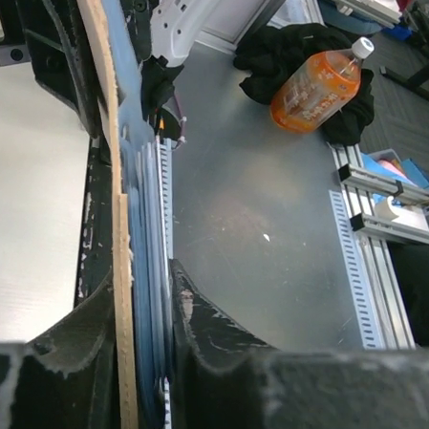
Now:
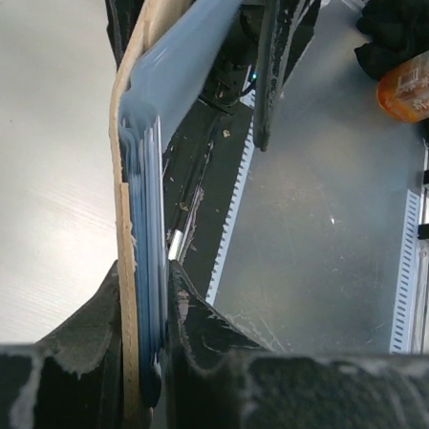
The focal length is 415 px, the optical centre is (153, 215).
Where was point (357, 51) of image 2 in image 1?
[242, 85]
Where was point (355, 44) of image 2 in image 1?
[239, 80]
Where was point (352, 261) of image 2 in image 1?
[298, 270]
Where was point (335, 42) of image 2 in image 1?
[223, 84]
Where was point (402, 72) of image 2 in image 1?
[284, 92]
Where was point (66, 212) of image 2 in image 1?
[2, 306]
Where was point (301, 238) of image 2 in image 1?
[242, 263]
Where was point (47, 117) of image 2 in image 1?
out of view
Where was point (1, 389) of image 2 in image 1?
on the gripper
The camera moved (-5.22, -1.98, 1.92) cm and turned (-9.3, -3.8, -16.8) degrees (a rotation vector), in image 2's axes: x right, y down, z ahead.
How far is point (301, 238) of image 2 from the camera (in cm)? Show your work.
In image 1: (242, 263)
Lens distortion: small
Corrected for the turn = (242, 263) rotated by (9.3, 3.8, 16.8) degrees = (262, 224)
Shift in x = 262 - 301 = -39 px
Pixels from centre = 262 - 153 = 109 px
Depth = (focal length * move right - pixels from centre * move ahead) / shift = (415 * (-5.22) - 109 * 1.92) / (-39) = (-2166.3 - 209.28) / (-39) = -2375.58 / (-39) = 60.9 cm
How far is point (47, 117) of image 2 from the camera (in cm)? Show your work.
In image 1: out of view, so can't triangulate
Depth by eye ~ 46.2 cm
